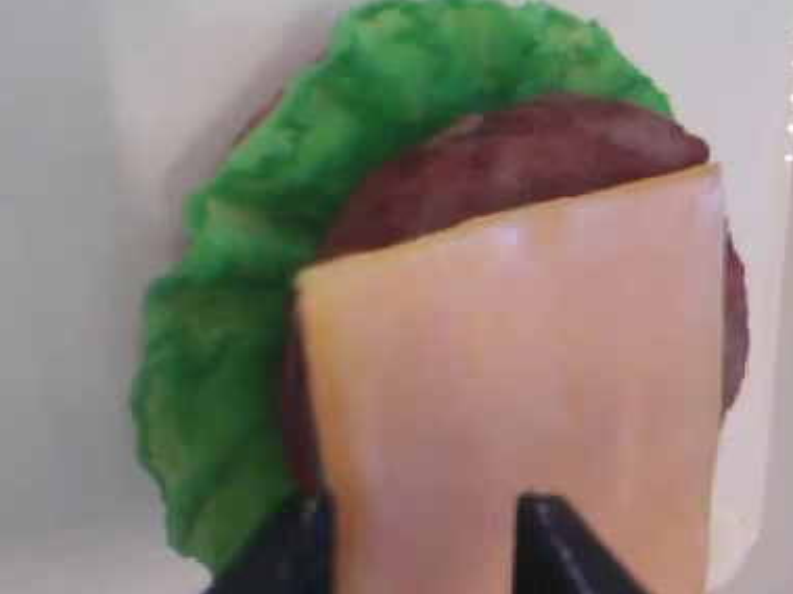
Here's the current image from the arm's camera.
How much left-right adjustment before the fingers are lined up with the thin pale-orange cheese slice seen at (534,346)? Use inches. 0.6in to the right
Given the wrist camera frame, should the end effector be moved up or down to point directly at the thin pale-orange cheese slice seen at (534,346)? Up
Along the approach vector, what's the offset from the TCP to the thin pale-orange cheese slice seen at (534,346)? Use inches. 0.9in
